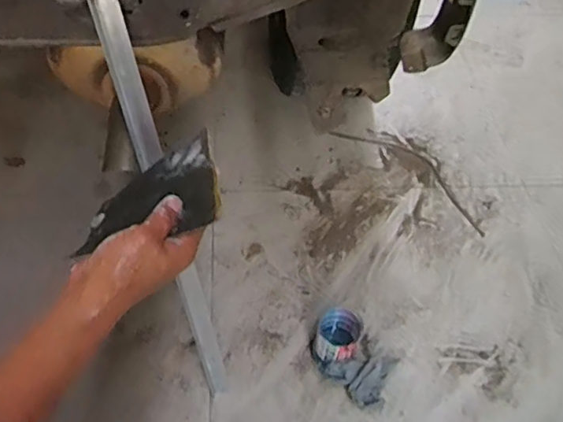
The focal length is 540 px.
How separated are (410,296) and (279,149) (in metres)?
0.385

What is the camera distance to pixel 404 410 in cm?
78.0

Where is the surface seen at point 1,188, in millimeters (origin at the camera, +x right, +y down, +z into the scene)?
(-526, -42, 987)

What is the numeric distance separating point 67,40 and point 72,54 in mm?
102

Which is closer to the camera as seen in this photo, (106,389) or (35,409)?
(35,409)

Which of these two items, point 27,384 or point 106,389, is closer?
point 27,384

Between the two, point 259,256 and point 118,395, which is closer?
point 118,395

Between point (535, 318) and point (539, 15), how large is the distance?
85.4cm

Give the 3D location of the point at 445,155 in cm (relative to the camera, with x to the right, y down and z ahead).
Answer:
(32.3, -11.0, 109.9)

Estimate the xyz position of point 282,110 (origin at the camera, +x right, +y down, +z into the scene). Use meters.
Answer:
(0.001, -0.206, 1.118)

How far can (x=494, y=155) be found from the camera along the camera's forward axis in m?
1.109

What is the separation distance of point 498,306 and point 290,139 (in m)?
0.488

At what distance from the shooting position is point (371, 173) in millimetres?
1064

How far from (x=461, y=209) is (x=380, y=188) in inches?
5.82

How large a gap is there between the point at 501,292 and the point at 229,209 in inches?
18.93

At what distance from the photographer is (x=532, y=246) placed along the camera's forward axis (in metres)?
0.947

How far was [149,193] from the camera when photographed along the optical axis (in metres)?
0.478

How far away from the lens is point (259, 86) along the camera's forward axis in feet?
3.778

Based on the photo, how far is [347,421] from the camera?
2.508 feet

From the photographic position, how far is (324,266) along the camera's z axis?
0.928 m

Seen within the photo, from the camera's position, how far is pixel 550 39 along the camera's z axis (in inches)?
51.89

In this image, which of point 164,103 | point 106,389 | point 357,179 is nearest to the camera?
point 164,103

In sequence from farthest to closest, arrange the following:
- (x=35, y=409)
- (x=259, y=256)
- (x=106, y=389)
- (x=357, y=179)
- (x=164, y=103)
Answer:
(x=357, y=179)
(x=259, y=256)
(x=106, y=389)
(x=164, y=103)
(x=35, y=409)
